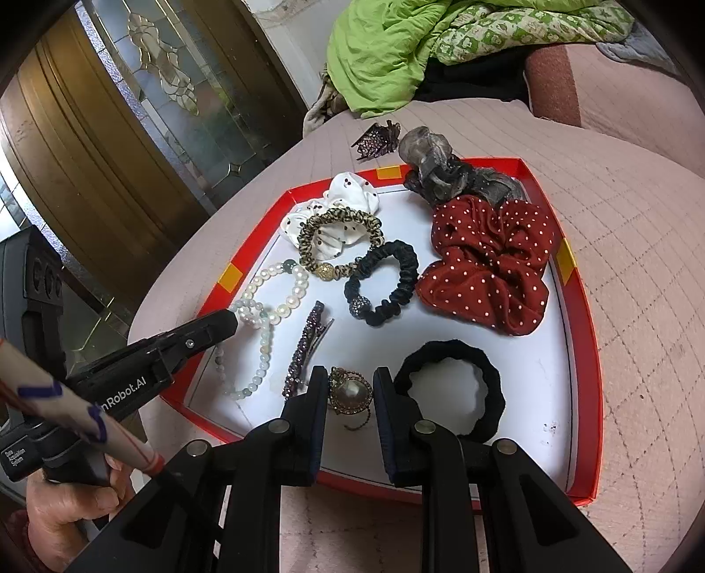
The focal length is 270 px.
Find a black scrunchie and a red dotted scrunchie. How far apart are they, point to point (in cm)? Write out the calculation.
Black scrunchie: at (361, 307), depth ≈ 16.6 cm
Red dotted scrunchie: at (495, 255), depth ≈ 13.0 cm
Gap across the image ≈ 7.7 cm
Depth gap = 16.6 - 13.0 = 3.6 cm
Total distance = √(gap across the image² + depth gap²) = √(7.7² + 3.6²) = 8.5 cm
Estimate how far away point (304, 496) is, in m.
0.12
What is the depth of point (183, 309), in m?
0.29
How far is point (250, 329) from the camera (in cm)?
20.7
